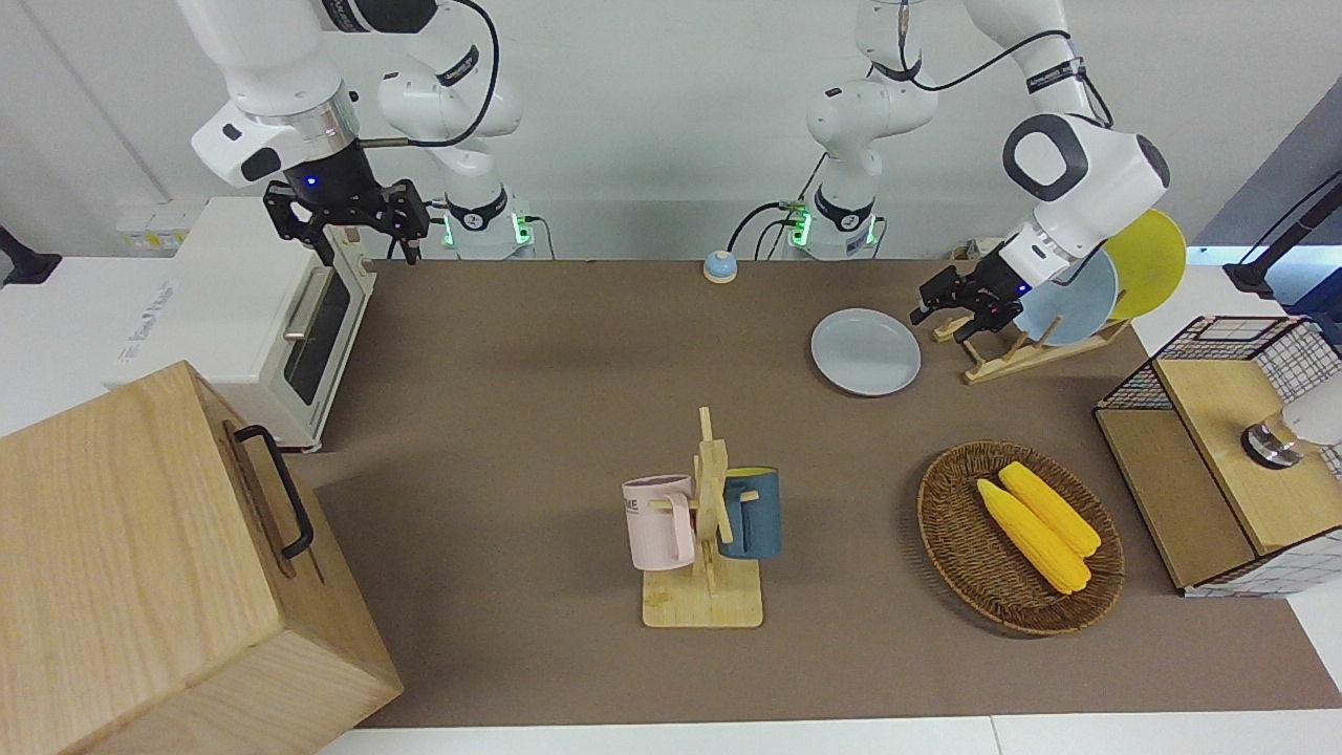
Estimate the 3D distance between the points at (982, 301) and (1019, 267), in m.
0.124
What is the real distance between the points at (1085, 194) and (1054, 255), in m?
0.079
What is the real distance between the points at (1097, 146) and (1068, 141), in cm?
3.1
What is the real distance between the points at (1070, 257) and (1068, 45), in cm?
29.1
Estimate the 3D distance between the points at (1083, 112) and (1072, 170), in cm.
15.7
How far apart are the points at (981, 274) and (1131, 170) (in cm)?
20.4
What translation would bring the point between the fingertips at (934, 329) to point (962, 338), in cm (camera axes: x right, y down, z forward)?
4.5, 1.3, 0.2
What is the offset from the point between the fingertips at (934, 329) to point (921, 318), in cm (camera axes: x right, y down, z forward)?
-3.5, -1.5, -3.5
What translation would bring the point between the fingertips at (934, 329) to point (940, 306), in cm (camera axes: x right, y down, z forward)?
-1.5, -2.9, -5.9
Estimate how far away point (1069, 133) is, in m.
0.773
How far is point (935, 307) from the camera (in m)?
0.932
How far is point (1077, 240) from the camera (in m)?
0.800
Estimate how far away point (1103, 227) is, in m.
0.778
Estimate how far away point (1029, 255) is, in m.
0.802
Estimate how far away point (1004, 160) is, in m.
0.836
